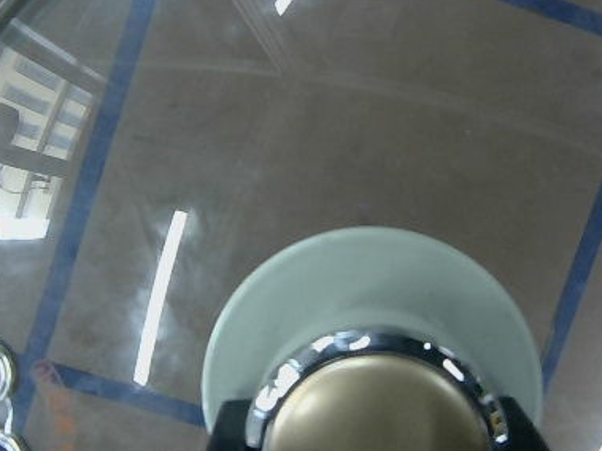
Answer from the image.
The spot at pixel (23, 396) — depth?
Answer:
0.21 m
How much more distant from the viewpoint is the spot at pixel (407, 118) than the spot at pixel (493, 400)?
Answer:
0.18 m
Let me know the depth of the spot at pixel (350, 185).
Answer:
0.31 m
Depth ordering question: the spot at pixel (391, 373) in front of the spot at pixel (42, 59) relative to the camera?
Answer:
yes
